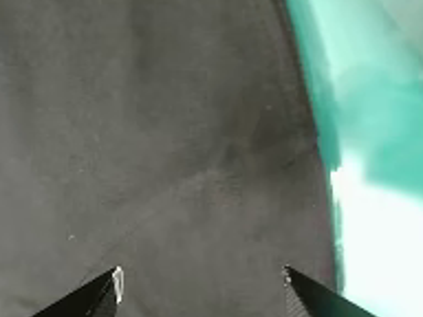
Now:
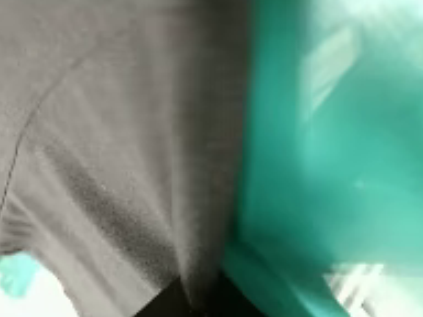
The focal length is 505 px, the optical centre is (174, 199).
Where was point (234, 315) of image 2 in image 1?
on the gripper
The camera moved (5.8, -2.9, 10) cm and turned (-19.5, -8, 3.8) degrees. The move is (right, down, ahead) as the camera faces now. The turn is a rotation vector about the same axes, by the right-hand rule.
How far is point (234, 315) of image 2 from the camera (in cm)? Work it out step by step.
Same point in image 1: it moves with the camera, so can't triangulate
Depth: about 12.6 cm
